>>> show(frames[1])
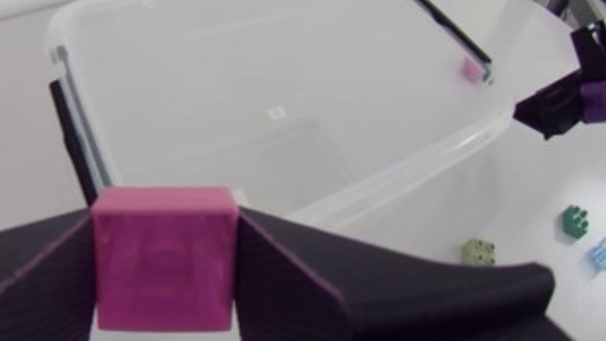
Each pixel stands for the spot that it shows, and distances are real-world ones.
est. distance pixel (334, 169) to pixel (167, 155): 16 cm
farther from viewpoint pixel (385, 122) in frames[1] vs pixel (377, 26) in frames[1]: pixel (385, 122) in frames[1]
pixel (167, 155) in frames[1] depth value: 39 cm
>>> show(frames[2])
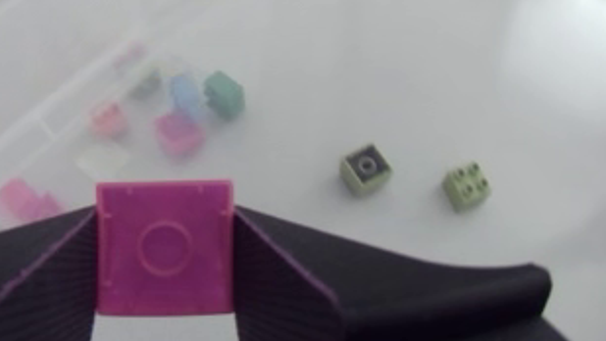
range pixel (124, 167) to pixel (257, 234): 31 cm
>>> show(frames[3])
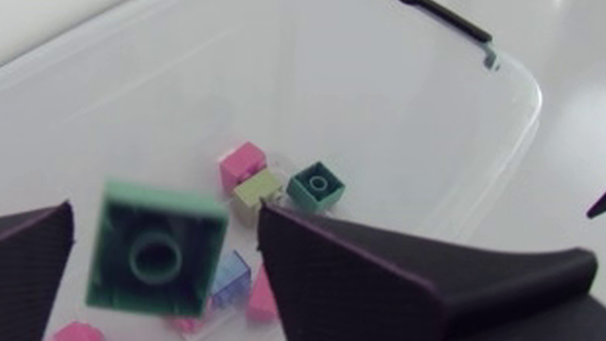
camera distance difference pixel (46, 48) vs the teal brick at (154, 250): 8 cm
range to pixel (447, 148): 27 cm
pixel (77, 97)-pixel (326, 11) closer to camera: pixel (77, 97)
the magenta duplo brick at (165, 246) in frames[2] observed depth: 9 cm
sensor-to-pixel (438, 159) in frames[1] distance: 25 cm
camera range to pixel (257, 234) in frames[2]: 8 cm
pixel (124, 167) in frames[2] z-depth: 36 cm
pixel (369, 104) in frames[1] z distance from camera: 50 cm
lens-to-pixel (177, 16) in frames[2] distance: 22 cm
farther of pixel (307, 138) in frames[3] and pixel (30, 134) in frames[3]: pixel (307, 138) in frames[3]
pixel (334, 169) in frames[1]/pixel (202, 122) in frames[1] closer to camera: pixel (202, 122) in frames[1]
